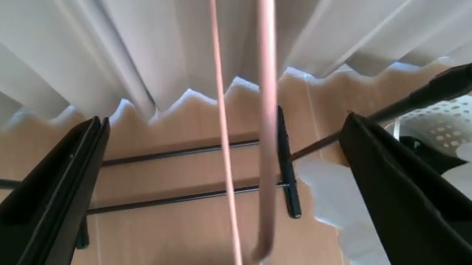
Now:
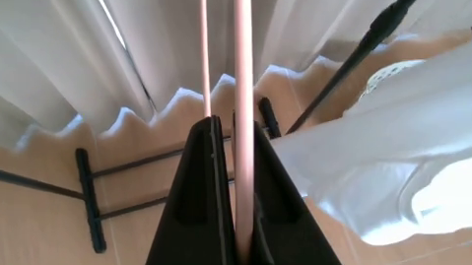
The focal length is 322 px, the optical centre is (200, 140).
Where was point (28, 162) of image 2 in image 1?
[16, 145]
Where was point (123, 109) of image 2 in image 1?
[124, 101]
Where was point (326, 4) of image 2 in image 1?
[363, 17]
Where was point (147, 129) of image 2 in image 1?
[146, 126]
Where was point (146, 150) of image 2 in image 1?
[143, 147]
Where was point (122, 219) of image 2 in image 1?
[109, 216]
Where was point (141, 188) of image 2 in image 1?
[133, 188]
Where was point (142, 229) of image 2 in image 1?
[128, 229]
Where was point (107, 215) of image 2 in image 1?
[94, 210]
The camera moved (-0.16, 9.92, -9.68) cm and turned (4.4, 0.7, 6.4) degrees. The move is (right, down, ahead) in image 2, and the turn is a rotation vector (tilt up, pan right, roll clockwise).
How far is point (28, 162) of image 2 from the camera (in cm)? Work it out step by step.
Same point in image 1: (16, 145)
Lens distortion: small
Without the rotation = (16, 145) rotated by (-4.4, -0.7, -6.4) degrees = (13, 191)
Parallax in y = 191 - 162 = 29 px
Pixels from centre = 191 - 140 = 51 px
Depth = (focal length · move down - pixels from centre · move ahead) / parallax = (322 · 9.92 - 51 · (-9.68)) / 29 = (3194.24 - (-493.68)) / 29 = 3687.92 / 29 = 127.2 cm
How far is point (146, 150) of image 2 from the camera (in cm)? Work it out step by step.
Same point in image 1: (143, 147)
Lens distortion: small
Without the rotation = (143, 147) rotated by (-4.4, -0.7, -6.4) degrees = (141, 178)
Parallax in y = 178 - 150 = 28 px
Pixels from centre = 178 - 140 = 38 px
Depth = (focal length · move down - pixels from centre · move ahead) / parallax = (322 · 9.92 - 38 · (-9.68)) / 28 = (3194.24 - (-367.84)) / 28 = 3562.08 / 28 = 127.2 cm
